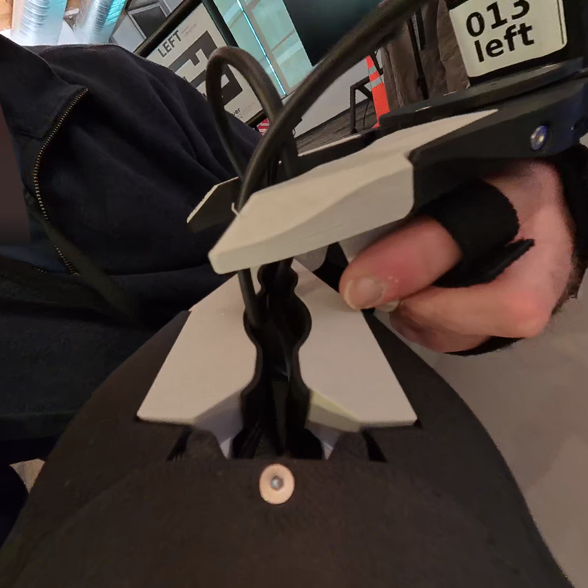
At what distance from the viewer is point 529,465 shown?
200 mm

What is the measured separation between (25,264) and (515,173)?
0.982 feet

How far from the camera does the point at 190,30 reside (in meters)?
0.694

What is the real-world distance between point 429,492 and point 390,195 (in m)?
0.064

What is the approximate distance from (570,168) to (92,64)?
0.359 metres

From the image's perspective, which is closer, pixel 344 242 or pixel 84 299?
pixel 344 242

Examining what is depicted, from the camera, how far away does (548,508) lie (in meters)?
0.183

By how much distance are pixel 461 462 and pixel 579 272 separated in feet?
0.415

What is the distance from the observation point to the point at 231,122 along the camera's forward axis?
33.3 cm

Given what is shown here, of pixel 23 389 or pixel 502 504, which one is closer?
pixel 502 504

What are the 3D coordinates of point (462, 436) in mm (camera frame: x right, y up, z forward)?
(35, -30, 65)

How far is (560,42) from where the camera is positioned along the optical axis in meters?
0.113

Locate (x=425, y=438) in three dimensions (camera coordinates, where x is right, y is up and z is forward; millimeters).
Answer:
(27, -30, 63)

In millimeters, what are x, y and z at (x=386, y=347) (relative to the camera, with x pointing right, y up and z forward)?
(26, -15, 85)

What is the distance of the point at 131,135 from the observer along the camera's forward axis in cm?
25.6

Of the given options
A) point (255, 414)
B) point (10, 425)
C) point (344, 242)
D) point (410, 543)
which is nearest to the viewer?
point (410, 543)

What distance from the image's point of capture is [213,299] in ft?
0.326

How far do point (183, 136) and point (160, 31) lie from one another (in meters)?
0.687

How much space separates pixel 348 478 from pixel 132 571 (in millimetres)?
35

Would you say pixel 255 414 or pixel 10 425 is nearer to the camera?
pixel 255 414

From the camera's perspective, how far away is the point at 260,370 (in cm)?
7.5

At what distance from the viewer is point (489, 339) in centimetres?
12.6

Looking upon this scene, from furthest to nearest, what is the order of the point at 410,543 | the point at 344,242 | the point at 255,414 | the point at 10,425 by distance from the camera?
the point at 10,425 → the point at 344,242 → the point at 255,414 → the point at 410,543
